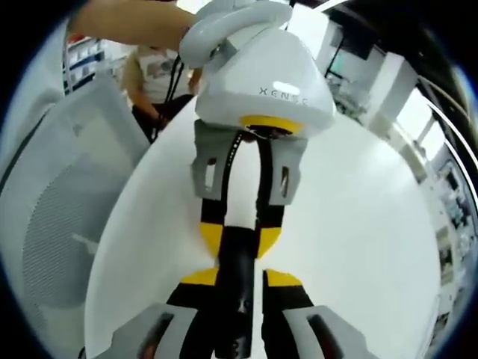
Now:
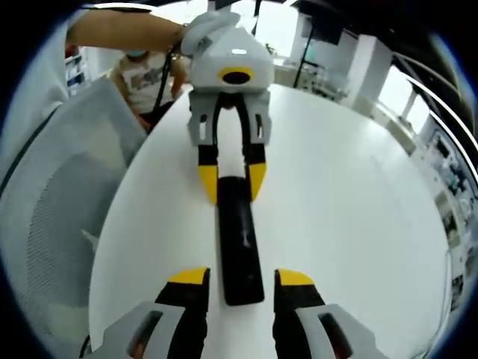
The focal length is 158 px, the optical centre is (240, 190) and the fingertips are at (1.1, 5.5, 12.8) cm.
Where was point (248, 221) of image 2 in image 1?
[248, 284]
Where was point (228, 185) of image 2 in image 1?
[233, 238]
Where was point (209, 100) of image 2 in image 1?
[222, 138]
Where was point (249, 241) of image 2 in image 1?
[245, 306]
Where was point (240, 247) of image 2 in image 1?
[236, 312]
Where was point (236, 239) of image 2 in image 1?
[232, 304]
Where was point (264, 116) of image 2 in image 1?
[293, 170]
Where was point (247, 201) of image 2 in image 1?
[252, 258]
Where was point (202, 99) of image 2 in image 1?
[212, 136]
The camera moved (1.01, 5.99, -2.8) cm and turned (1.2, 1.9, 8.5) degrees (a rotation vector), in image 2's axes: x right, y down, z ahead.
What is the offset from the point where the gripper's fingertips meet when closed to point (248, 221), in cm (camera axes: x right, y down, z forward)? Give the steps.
Match in image 1: (248, 284)
Lens distortion: too large to triangulate
Depth by eye ≈ 17.3 cm
Right of the camera = (x - centre x) * depth / focal length = (248 - 240) * 17.3 / 158 = 0.9 cm
Down from the camera = (y - centre y) * depth / focal length = (221 - 190) * 17.3 / 158 = 3.4 cm
Offset = (right, down, depth) - fingertips = (0.9, 3.4, 17.3) - (1.1, 5.5, 12.8) = (-0.2, -2.1, 4.5) cm
Between the fingers? no
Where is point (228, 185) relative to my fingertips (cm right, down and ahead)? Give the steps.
Match in image 1: (233, 238)
Lens distortion: small
Corrected for the turn = (233, 238) rotated by (-1.2, -1.9, -8.5) degrees = (235, 243)
Shift in y = 243 - 185 = 58 px
Pixels from centre = 243 - 190 = 53 px
Depth = (focal length * move down - pixels from centre * move ahead) / shift = (158 * 5.99 - 53 * (-2.8)) / 58 = (946.42 - (-148.4)) / 58 = 1094.82 / 58 = 18.9 cm
Right of the camera = (x - centre x) * depth / focal length = (228 - 240) * 18.9 / 158 = -1.4 cm
Down from the camera = (y - centre y) * depth / focal length = (185 - 190) * 18.9 / 158 = -0.6 cm
Offset = (right, down, depth) - fingertips = (-1.4, -0.6, 18.9) - (1.1, 5.5, 12.8) = (-2.5, -6.1, 6.1) cm
Between the fingers? no
